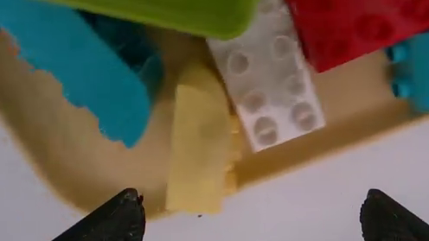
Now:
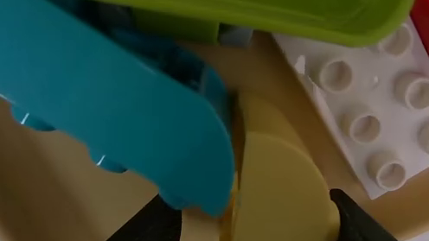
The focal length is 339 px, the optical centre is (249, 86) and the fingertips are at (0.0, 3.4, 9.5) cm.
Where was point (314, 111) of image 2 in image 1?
[227, 87]
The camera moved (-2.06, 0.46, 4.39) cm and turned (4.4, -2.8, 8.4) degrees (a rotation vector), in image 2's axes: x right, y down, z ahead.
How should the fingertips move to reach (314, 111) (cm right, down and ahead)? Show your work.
Same point in image 1: (227, 87)
Lens distortion: small
With the camera's turn undone = (227, 87) rotated by (-4.4, 2.8, -8.4) degrees = (246, 115)
Shift in x = 246 − 314 = -68 px
Pixels from centre = 246 − 249 = -3 px
Depth = (focal length × move right − pixels from centre × move ahead) / shift = (339 × (-2.06) − (-3) × 4.39) / (-68) = (-698.34 − (-13.17)) / (-68) = -685.17 / (-68) = 10.1 cm
Right of the camera = (x − centre x) × depth / focal length = (314 − 249) × 10.1 / 339 = 1.9 cm
Down from the camera = (y − centre y) × depth / focal length = (111 − 86) × 10.1 / 339 = 0.7 cm
From the fingertips = (right, down, depth) − fingertips = (1.9, 0.7, 10.1) − (0.0, 3.4, 9.5) = (1.9, -2.7, 0.6) cm
Between the fingers? no
